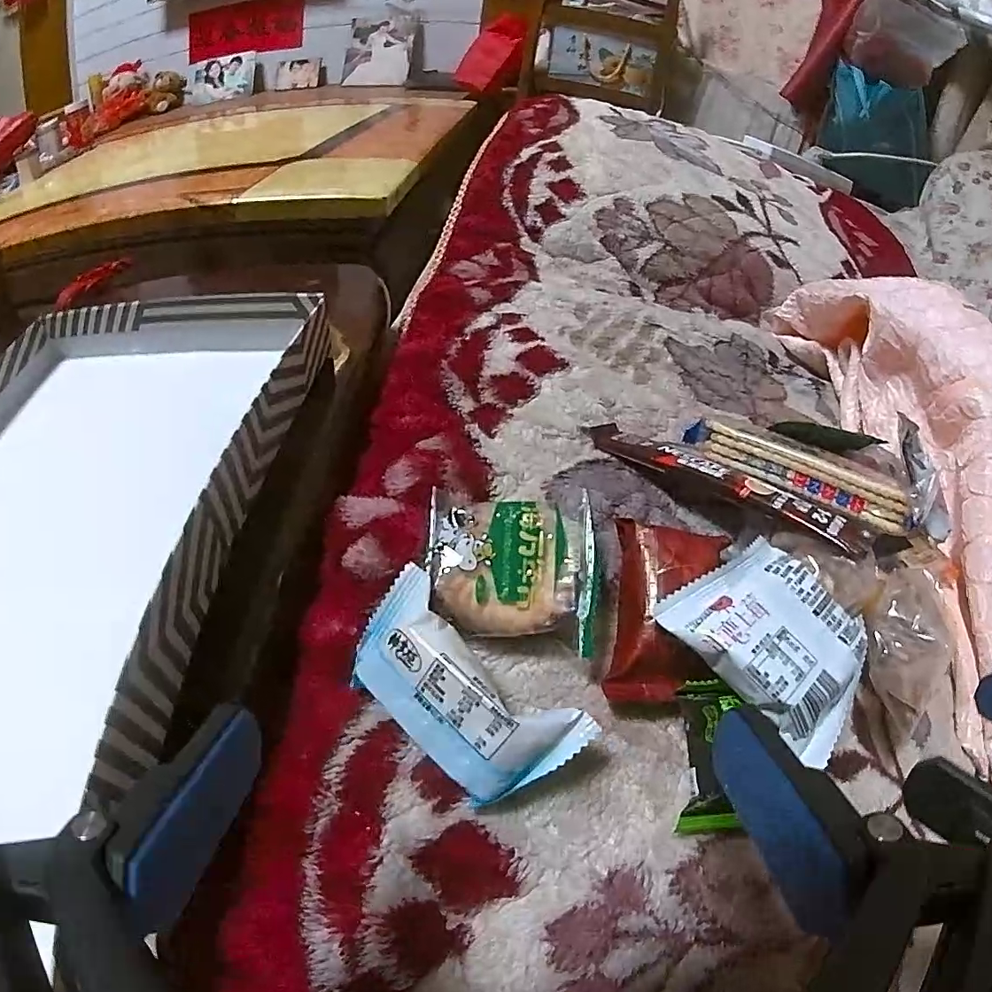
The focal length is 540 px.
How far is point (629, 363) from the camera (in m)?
0.317
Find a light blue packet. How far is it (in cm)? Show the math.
Pixel: (416, 667)
Edges: (371, 617), (548, 773)
Size in the image = √((548 − 371)² + (773 − 617)²) = 236 px
Physical size ≈ 7.6 cm
Distance from the camera = focal length × physical size / size in the image = 540 × 7.6 / 236 = 17.4 cm
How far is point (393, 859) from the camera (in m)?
0.155
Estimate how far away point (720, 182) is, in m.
0.407
